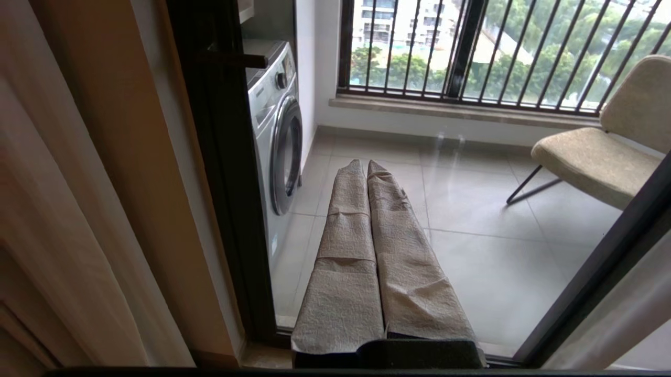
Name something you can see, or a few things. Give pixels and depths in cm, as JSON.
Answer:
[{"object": "chair", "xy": [603, 152], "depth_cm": 152.1}]

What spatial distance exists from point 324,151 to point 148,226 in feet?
4.402

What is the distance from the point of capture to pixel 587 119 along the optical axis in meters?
1.916

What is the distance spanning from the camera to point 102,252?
643mm

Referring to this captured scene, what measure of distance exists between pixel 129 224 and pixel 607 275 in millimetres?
1093

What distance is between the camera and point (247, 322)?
111.5 centimetres

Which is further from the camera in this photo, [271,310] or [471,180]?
[471,180]

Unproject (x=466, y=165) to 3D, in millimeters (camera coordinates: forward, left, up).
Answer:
(1956, -737, 185)

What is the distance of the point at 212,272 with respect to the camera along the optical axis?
2.752ft

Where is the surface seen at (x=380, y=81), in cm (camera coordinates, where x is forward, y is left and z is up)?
(202.1, -25.7, 69.2)

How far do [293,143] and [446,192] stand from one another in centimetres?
88.4

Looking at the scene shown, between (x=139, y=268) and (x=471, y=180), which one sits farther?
(x=471, y=180)

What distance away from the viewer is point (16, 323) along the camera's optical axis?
0.721 meters

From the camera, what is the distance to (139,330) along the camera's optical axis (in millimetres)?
794

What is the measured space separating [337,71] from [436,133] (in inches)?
27.34

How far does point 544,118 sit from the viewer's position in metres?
1.939

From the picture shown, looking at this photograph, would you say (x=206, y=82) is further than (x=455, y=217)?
No

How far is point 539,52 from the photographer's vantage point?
182.7cm
